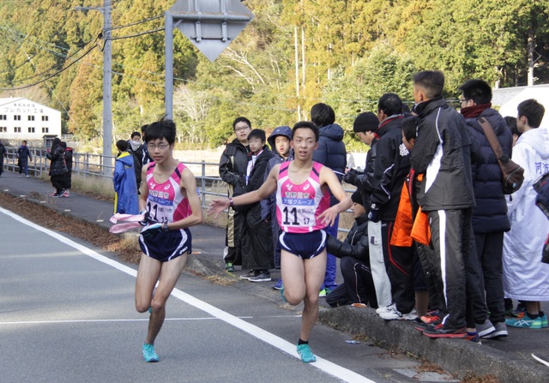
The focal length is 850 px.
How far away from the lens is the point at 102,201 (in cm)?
2273

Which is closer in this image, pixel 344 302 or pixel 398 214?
pixel 398 214

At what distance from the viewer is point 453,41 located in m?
57.8

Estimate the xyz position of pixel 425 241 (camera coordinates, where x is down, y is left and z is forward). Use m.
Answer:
(0.38, -1.15, 6.43)

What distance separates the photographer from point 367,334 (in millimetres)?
7410

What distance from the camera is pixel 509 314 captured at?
791cm

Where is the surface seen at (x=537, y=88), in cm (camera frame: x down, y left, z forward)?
(-624, -1593, 5131)

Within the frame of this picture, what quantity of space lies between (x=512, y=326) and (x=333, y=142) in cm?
273

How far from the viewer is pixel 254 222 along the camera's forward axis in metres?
10.2

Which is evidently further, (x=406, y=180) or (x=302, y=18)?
(x=302, y=18)

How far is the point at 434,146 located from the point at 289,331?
2.47 meters

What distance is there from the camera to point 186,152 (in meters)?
67.4

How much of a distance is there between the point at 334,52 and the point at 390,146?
6064 centimetres

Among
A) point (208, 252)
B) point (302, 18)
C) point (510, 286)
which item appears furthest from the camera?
point (302, 18)

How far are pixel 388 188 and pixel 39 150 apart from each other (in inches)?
1286

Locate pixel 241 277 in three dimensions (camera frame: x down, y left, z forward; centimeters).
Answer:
(107, 41, 1053)

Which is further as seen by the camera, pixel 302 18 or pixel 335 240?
pixel 302 18

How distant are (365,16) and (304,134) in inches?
2308

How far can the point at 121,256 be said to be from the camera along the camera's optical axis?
1298 cm

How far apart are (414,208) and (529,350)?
1406mm

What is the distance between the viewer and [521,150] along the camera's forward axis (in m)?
7.71

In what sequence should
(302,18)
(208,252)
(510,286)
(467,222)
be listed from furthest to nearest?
(302,18), (208,252), (510,286), (467,222)

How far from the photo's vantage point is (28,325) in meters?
8.02
